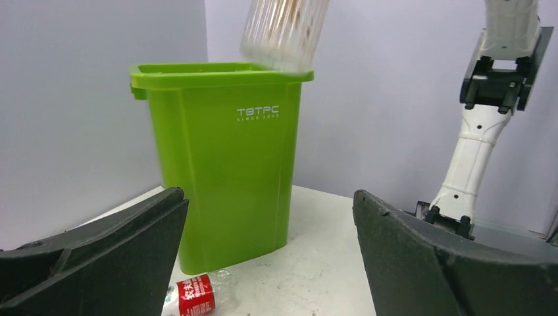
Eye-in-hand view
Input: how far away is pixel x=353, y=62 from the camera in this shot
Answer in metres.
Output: ~0.780 meters
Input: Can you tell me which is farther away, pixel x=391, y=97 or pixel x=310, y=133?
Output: pixel x=310, y=133
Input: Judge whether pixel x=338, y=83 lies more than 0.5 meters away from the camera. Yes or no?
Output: yes
